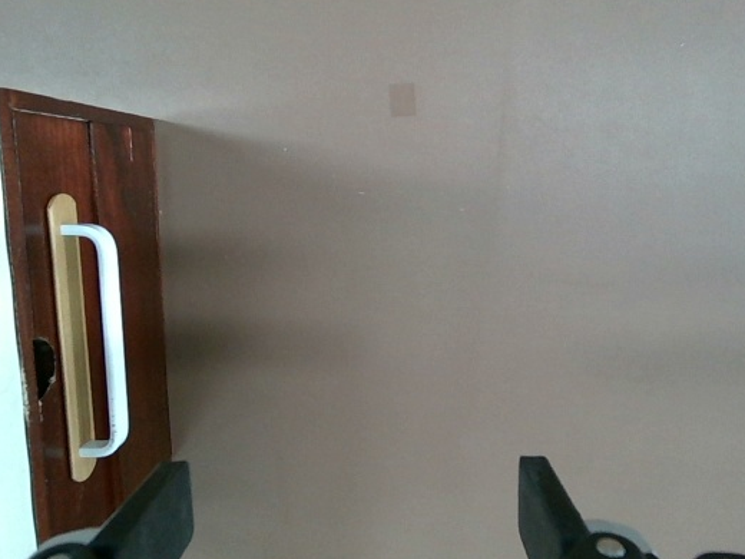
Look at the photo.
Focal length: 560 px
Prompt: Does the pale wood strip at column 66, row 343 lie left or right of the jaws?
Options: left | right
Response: left

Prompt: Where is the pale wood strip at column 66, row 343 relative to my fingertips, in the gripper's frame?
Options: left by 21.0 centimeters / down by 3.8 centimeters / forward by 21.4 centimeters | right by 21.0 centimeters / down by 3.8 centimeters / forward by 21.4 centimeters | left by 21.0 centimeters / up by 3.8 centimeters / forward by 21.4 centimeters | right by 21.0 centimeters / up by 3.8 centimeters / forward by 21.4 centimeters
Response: left by 21.0 centimeters / down by 3.8 centimeters / forward by 21.4 centimeters

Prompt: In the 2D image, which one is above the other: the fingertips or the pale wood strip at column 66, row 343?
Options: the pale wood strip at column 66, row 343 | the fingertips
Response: the pale wood strip at column 66, row 343

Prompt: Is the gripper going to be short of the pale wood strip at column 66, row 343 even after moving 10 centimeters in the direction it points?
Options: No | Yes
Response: Yes

